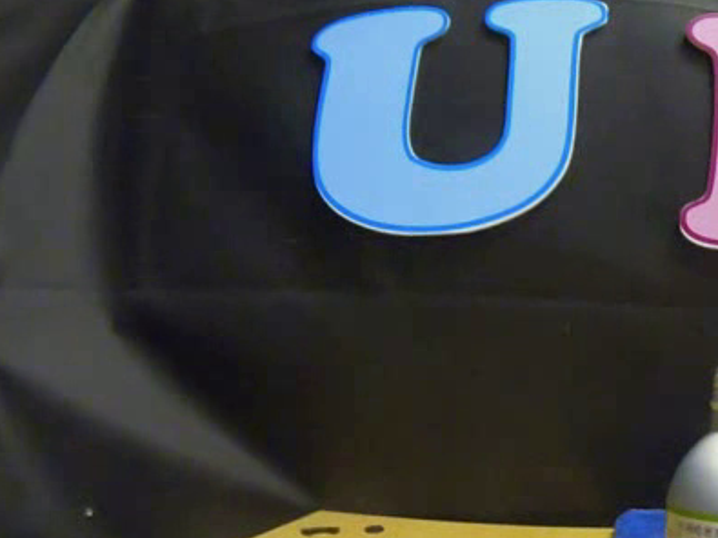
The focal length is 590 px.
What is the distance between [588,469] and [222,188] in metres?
0.512

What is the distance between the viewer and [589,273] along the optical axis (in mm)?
469

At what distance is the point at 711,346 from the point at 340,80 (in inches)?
18.98

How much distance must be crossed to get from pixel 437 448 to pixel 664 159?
13.98 inches

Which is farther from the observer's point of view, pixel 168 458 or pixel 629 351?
pixel 168 458

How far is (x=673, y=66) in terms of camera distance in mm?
477

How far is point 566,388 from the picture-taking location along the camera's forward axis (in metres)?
0.452

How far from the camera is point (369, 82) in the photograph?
589 mm

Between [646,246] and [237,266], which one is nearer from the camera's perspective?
[646,246]

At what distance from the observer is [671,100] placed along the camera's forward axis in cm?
46.8

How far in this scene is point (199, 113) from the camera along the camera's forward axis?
70.4 centimetres

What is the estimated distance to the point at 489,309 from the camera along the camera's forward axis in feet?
1.627

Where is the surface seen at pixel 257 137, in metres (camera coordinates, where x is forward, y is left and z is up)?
(0.647, 0.128, 0.167)

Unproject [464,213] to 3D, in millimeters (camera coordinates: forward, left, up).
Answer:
(498, -88, 54)

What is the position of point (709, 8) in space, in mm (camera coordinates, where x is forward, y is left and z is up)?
(478, -309, 333)

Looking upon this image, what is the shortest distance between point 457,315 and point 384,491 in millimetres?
193

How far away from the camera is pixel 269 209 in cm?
61.9

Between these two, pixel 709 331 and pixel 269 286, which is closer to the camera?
pixel 709 331

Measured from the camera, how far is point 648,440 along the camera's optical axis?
0.408 m

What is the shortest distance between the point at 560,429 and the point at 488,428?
6.4 centimetres

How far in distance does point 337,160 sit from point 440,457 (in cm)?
33.1
